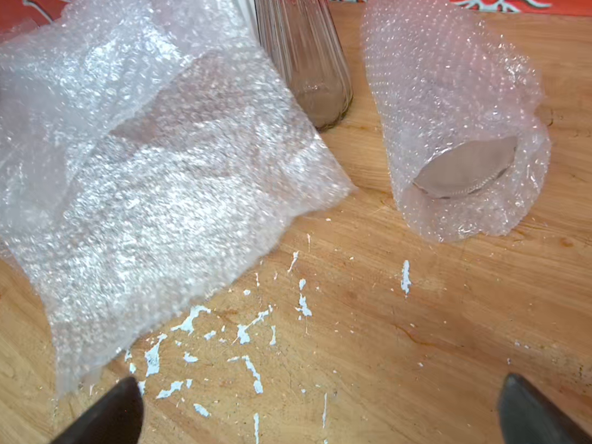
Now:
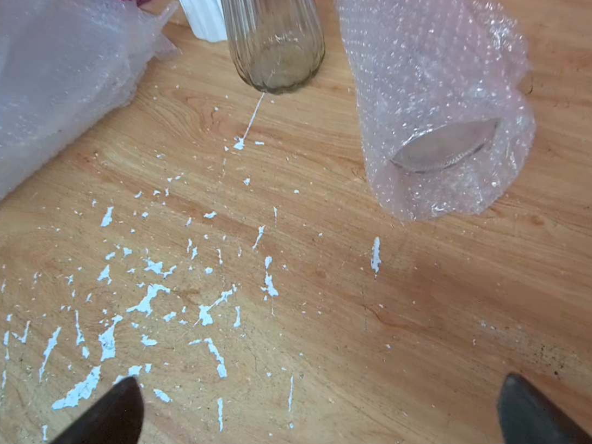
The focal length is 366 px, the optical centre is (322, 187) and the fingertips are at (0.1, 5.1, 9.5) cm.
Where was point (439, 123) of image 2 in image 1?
[458, 141]
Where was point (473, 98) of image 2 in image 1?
[489, 121]
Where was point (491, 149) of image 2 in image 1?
[512, 171]
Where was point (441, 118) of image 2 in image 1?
[459, 137]
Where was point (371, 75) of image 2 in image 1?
[395, 108]
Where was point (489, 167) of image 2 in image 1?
[512, 189]
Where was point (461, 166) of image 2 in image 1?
[485, 191]
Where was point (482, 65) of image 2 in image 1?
[496, 93]
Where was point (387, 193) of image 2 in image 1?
[414, 215]
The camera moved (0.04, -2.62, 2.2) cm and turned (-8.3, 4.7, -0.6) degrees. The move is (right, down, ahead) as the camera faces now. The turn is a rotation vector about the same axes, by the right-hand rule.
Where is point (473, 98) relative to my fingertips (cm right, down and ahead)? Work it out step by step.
Same point in image 1: (489, 121)
Lens distortion: small
Without the rotation = (489, 121) rotated by (8.3, -4.7, 0.6) degrees = (460, 69)
Parallax in y = 69 - 98 = -29 px
Pixels from centre = 69 - 187 = -118 px
Depth = (focal length · move down - pixels from centre · move ahead) / parallax = (366 · (-2.62) - (-118) · 2.2) / (-29) = (-958.92 - (-259.6)) / (-29) = -699.32 / (-29) = 24.1 cm
Right of the camera ≈ 9.9 cm
Down from the camera ≈ -5.4 cm
Offset = (right, down, depth) - fingertips = (9.9, -5.4, 24.1) - (0.1, 5.1, 9.5) = (9.8, -10.5, 14.6) cm
Is that point where the fingertips would close? no
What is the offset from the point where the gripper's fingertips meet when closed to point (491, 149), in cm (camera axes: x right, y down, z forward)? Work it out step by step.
Same point in image 1: (512, 171)
Lens distortion: small
Without the rotation = (512, 171) rotated by (8.3, -4.7, 0.6) degrees = (478, 121)
Parallax in y = 121 - 149 = -28 px
Pixels from centre = 121 - 187 = -66 px
Depth = (focal length · move down - pixels from centre · move ahead) / parallax = (366 · (-2.62) - (-66) · 2.2) / (-28) = (-958.92 - (-145.2)) / (-28) = -813.72 / (-28) = 29.1 cm
Right of the camera ≈ 13.5 cm
Down from the camera ≈ -2.8 cm
Offset = (right, down, depth) - fingertips = (13.5, -2.8, 29.1) - (0.1, 5.1, 9.5) = (13.4, -7.9, 19.6) cm
Is that point where the fingertips would close? no
